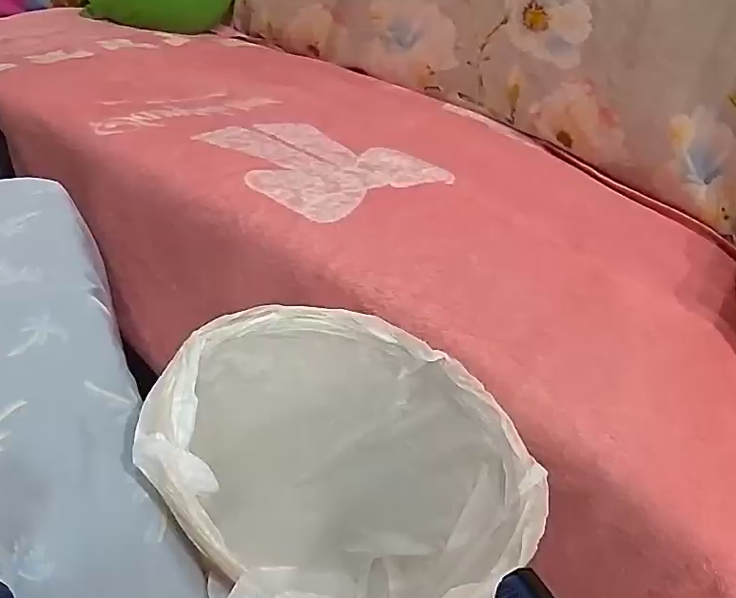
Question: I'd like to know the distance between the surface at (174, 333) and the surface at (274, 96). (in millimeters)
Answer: 429 millimeters

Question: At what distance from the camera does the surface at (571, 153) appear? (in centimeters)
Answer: 98.8 centimeters

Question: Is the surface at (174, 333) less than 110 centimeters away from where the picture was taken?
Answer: Yes

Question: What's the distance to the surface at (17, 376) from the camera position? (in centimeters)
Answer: 32.5 centimeters

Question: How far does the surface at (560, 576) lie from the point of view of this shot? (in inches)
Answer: 15.7 inches

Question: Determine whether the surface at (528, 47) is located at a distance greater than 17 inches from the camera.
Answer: Yes

